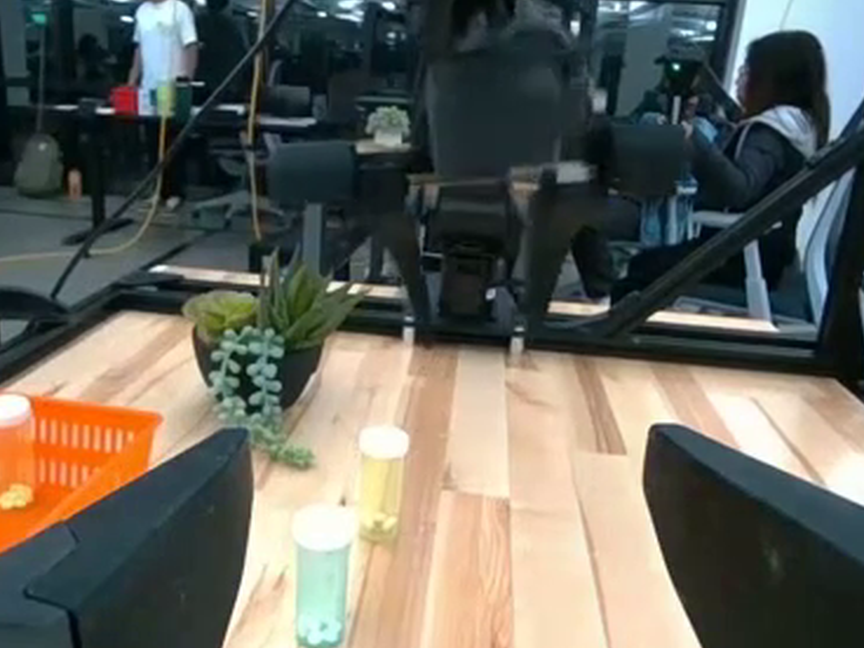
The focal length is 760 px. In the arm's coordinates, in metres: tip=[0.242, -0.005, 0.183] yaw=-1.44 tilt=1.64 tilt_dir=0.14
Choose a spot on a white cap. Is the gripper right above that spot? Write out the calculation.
White cap: pixel (3, 412)
Spot straight below the gripper: below the image
Error right in the image ≈ -0.216 m
Error up in the image ≈ 0.293 m
Image right, in the arm's axes = (cos(yaw), sin(yaw)) = (cos(-1.44), sin(-1.44)) = (0.130, -0.991)
Image up, in the arm's axes = (-sin(yaw), cos(yaw)) = (0.991, 0.130)
Move = error right * image right + error up * image up = -0.216 * (0.130, -0.991) + 0.293 * (0.991, 0.130) = (0.262, 0.252) m
Goal = tip + move = (0.242, -0.005) + (0.262, 0.252) = (0.504, 0.247) m
Distance to move = sqrt(0.262^2 + 0.252^2) = 0.364 m
Lined up (within 0.02 m)? 0.364 >= 0.02, so no
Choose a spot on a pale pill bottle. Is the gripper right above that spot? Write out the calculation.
Pale pill bottle: pixel (386, 440)
Spot straight below the gripper: below the image
Error right in the image ≈ -0.002 m
Error up in the image ≈ 0.286 m
Image right, in the arm's axes = (cos(yaw), sin(yaw)) = (cos(-1.44), sin(-1.44)) = (0.130, -0.991)
Image up, in the arm's axes = (-sin(yaw), cos(yaw)) = (0.991, 0.130)
Move = error right * image right + error up * image up = -0.002 * (0.130, -0.991) + 0.286 * (0.991, 0.130) = (0.283, 0.039) m
Goal = tip + move = (0.242, -0.005) + (0.283, 0.039) = (0.525, 0.034) m
Distance to move = sqrt(0.283^2 + 0.039^2) = 0.286 m
Lined up (within 0.02 m)? 0.286 >= 0.02, so no
